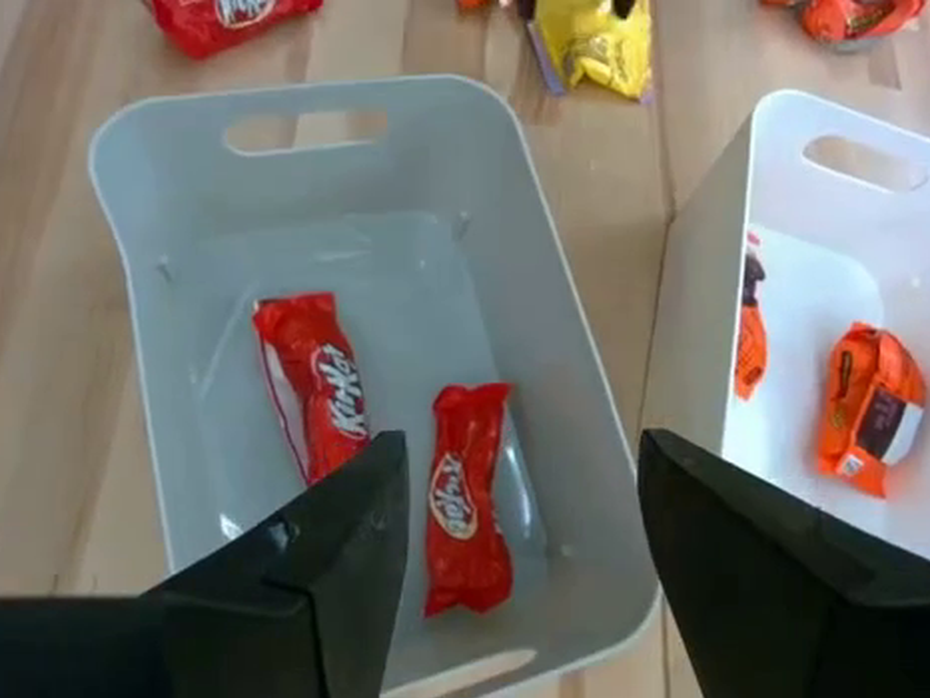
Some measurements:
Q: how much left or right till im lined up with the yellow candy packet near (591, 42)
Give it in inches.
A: 1.8 inches right
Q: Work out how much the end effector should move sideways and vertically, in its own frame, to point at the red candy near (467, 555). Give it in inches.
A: 0.6 inches left / 3.8 inches down
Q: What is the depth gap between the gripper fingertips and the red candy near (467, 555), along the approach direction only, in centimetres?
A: 10.1 centimetres
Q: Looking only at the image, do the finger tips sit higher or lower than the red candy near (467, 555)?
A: higher
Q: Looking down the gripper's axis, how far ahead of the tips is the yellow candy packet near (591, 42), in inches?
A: 10.8 inches
